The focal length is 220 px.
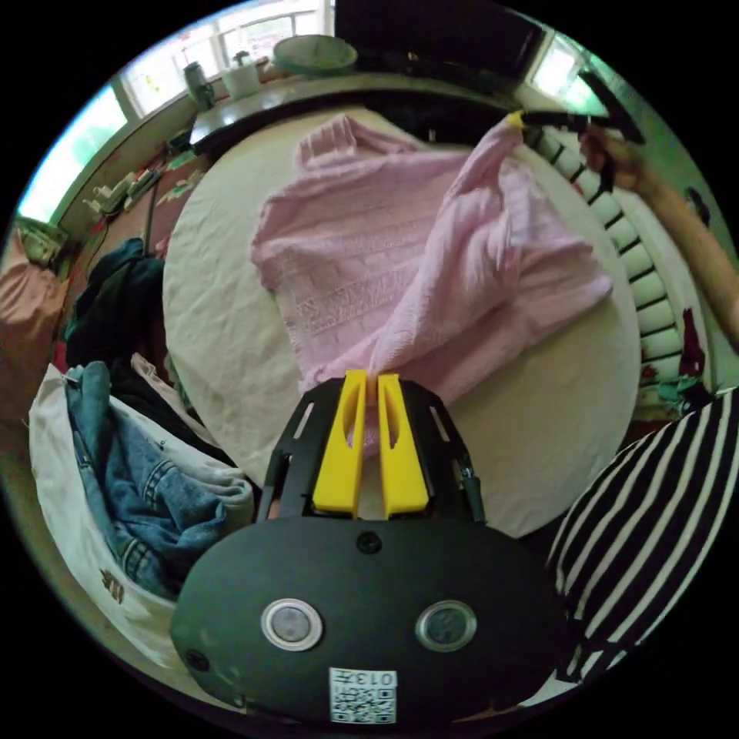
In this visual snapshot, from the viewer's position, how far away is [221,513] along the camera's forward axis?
0.121m

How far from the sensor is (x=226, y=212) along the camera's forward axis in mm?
224

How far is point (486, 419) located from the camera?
22.3 centimetres

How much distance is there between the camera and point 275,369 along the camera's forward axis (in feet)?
0.689

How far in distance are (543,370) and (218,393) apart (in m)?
0.399

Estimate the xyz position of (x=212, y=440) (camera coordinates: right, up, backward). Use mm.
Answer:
(-198, -82, -215)

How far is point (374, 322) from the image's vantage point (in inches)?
8.73

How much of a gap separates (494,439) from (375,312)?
0.197m

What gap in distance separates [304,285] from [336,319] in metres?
0.051

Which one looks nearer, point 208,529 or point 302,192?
point 208,529

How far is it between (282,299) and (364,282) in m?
0.091

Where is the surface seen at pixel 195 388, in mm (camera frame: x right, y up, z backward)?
(-207, -17, -199)

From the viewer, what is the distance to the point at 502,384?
8.97 inches

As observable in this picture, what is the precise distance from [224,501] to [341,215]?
1.051ft

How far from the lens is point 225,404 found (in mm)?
202

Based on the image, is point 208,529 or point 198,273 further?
point 198,273

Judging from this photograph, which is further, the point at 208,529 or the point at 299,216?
the point at 299,216

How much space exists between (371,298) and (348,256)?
0.057 meters

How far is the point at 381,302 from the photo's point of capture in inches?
8.83

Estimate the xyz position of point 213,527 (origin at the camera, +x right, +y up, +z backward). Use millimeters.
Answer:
(-117, -112, -107)

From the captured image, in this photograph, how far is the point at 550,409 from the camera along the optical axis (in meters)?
0.233
